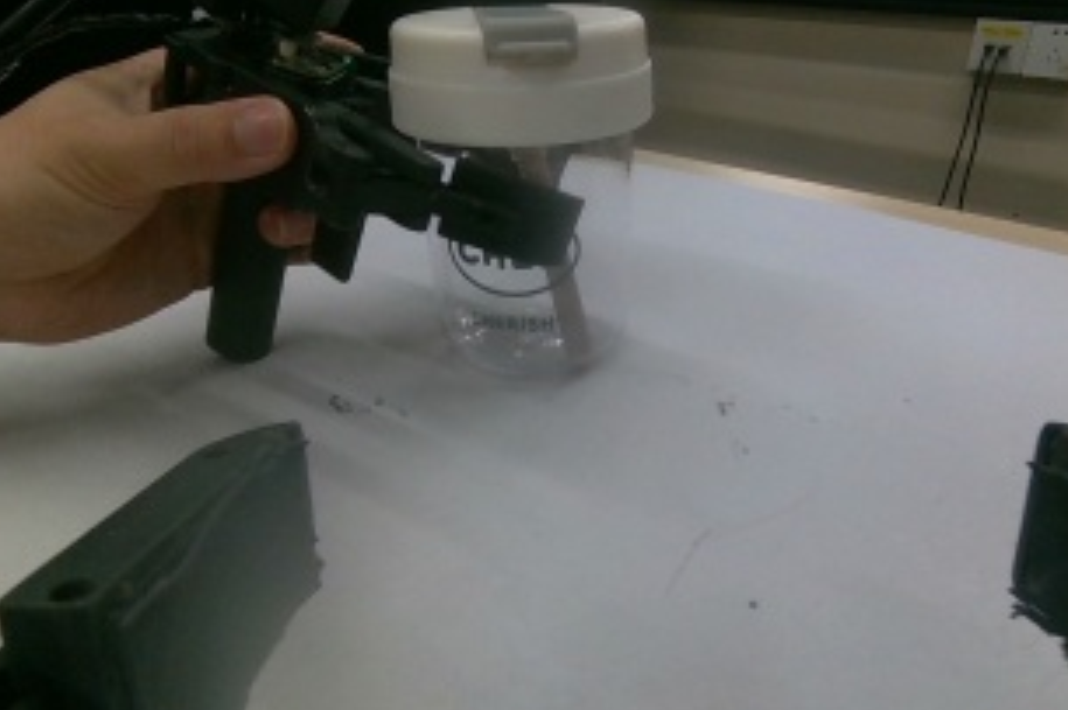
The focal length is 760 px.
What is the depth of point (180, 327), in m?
0.313
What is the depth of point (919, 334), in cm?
30.1
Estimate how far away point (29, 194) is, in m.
0.203
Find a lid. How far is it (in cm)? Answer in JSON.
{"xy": [523, 71], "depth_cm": 20.6}
